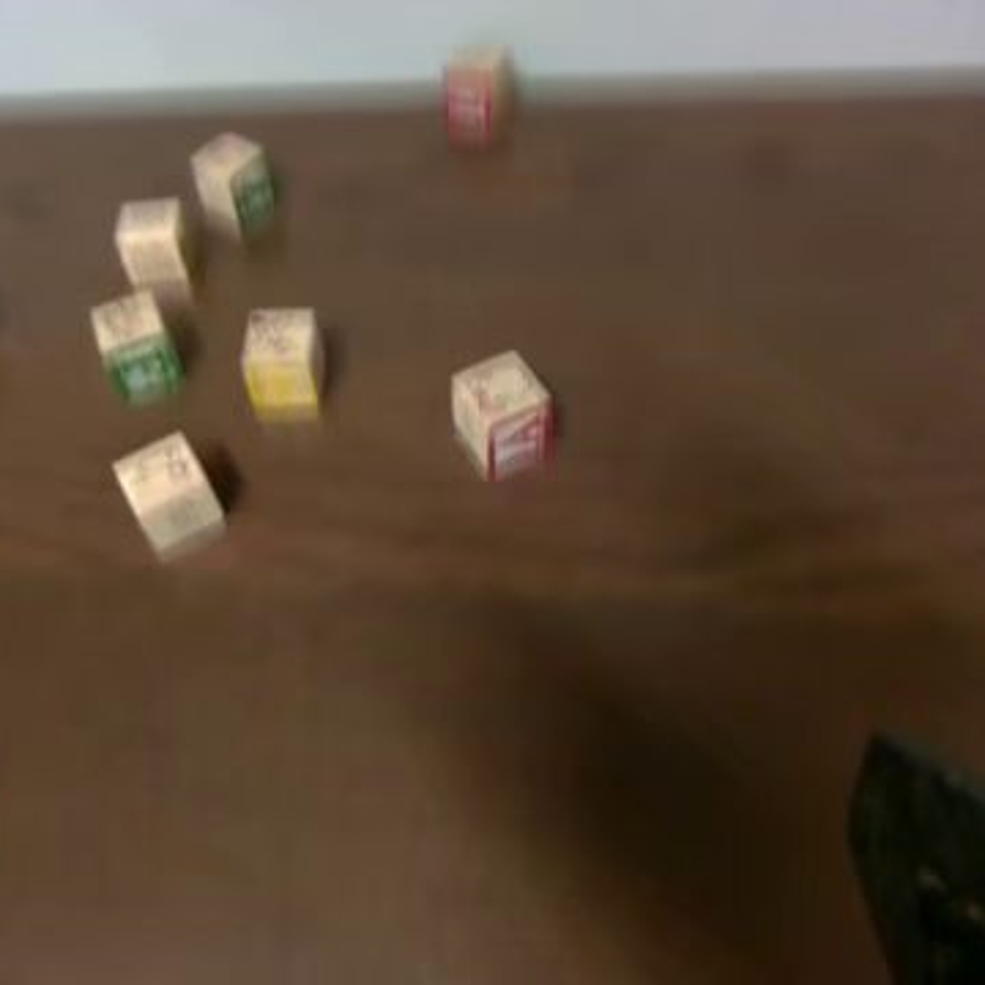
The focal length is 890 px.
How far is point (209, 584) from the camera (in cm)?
35.0
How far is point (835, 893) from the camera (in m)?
0.263
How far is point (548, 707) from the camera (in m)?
0.306
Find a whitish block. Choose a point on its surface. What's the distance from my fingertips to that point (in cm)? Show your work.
Where the fingertips would meet: pixel (395, 815), depth ≈ 9.5 cm
Whitish block: pixel (160, 474), depth ≈ 34.6 cm
Ahead = object depth - fingertip depth = 34.6 - 9.5 = 25.1 cm
Right of the fingertips ≈ -9.2 cm
Down from the fingertips ≈ -4.0 cm
Total distance = √(ahead² + right² + down²) = √(25.1² + (-9.2)² + (-4.0)²) = 27.0 cm
